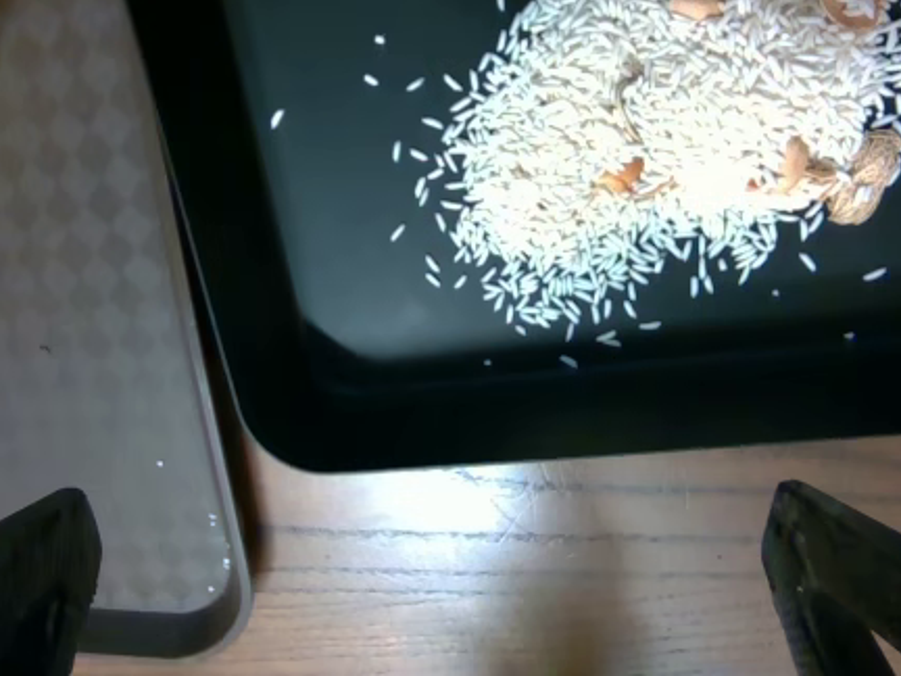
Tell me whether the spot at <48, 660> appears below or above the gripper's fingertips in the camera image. below
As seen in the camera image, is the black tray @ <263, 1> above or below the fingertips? above
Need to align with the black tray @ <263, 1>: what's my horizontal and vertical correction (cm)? 5 centimetres left and 7 centimetres up
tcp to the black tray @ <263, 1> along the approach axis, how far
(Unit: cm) ~16 centimetres
